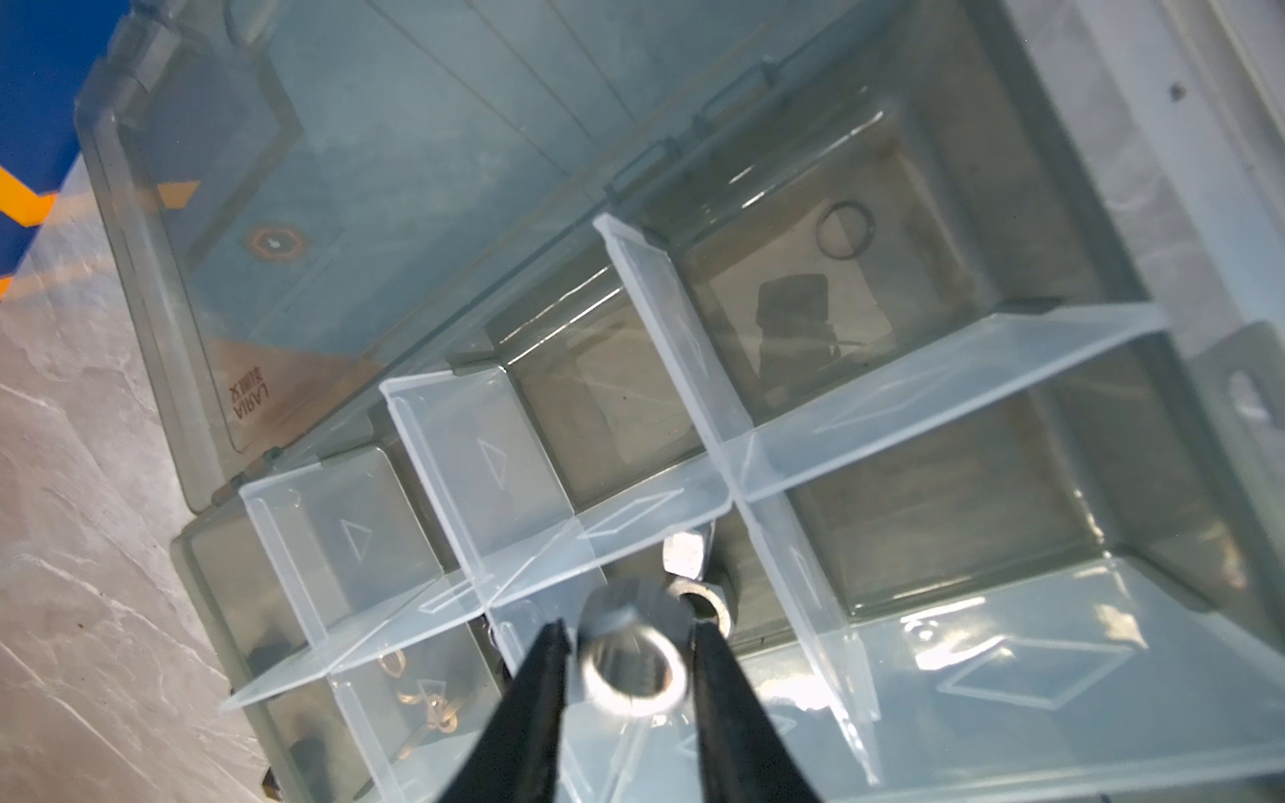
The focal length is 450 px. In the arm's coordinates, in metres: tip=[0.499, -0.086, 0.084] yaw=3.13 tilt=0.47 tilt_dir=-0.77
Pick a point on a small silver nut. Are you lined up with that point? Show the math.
Small silver nut: pixel (711, 600)
Going straight down, the gripper lands at: (623, 647)
Error right in the image ~ 0.010 m
Error up in the image ~ -0.021 m (measured parallel to the ground, though from here the point appears above the landing spot)
Image right, in the arm's axes = (cos(yaw), sin(yaw)) = (cos(3.13), sin(3.13)) = (-1.000, 0.012)
Image up, in the arm's axes = (-sin(yaw), cos(yaw)) = (-0.012, -1.000)
Move = error right * image right + error up * image up = 0.010 * (-1.000, 0.012) + (-0.021) * (-0.012, -1.000) = (-0.010, 0.021) m
Target = tip + move = (0.499, -0.086) + (-0.010, 0.021) = (0.489, -0.065) m
Distance to move = sqrt((-0.010)**2 + 0.021**2) = 0.023 m
Lined up (within 0.02 m)? 0.023 >= 0.02, so no
